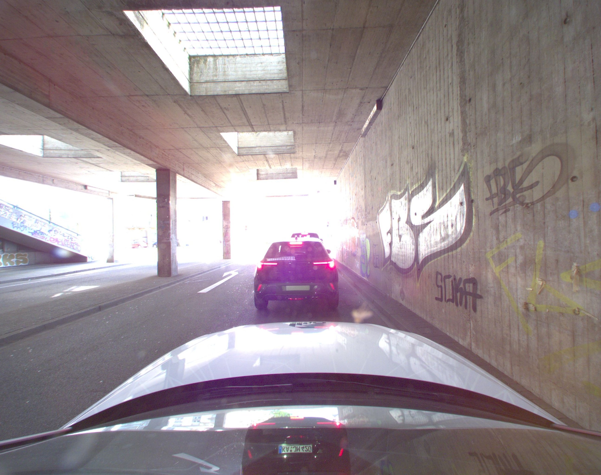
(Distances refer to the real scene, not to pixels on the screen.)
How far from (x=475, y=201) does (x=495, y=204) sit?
0.91ft

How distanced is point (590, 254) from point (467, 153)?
1632 mm

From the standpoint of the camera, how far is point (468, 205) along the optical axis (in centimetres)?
277

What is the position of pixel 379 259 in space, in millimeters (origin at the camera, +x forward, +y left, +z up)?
(6092, -2028, -621)

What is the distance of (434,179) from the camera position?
3499mm

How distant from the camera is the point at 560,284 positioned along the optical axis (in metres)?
1.80

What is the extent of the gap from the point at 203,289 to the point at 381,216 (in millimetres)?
5434

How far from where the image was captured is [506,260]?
2289 millimetres

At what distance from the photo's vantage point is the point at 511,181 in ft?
7.25

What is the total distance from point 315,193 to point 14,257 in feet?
61.1

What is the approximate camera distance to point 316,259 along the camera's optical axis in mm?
4414

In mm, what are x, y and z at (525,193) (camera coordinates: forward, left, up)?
(2072, -2038, 385)

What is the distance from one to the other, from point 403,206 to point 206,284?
6.45 meters

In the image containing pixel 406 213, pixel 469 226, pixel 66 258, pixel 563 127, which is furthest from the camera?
pixel 66 258

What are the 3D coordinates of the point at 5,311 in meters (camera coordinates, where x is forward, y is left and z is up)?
(4.91, 6.54, -1.63)

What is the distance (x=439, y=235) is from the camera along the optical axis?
3393 mm

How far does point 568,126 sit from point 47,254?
23063mm

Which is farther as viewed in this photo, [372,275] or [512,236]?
[372,275]

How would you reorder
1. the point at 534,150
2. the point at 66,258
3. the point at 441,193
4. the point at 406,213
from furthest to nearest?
the point at 66,258, the point at 406,213, the point at 441,193, the point at 534,150

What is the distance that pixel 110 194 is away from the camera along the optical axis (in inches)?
610

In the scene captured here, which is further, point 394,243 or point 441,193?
point 394,243

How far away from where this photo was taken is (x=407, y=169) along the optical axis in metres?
4.39
